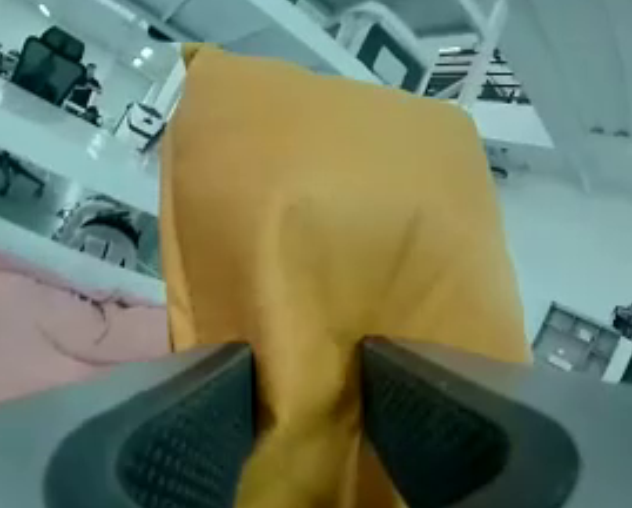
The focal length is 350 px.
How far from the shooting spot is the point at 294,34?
0.592 m

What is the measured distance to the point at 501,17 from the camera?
0.967 m

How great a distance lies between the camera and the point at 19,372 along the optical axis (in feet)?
1.371

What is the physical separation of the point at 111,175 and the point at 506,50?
2802 millimetres

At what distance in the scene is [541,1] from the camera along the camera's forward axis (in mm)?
1861

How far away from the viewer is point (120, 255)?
50.07 inches

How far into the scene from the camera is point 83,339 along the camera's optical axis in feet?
1.564

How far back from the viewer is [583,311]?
4288 millimetres

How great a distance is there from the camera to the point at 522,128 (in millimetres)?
3912

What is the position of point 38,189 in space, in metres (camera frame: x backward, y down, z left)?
(-2.099, -0.355, 1.950)

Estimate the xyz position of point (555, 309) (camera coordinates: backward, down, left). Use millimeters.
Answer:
(-4547, 910, -3305)

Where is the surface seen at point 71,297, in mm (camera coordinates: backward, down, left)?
(-492, 82, 368)

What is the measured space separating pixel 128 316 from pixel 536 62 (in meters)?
3.271

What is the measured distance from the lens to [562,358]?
4362mm
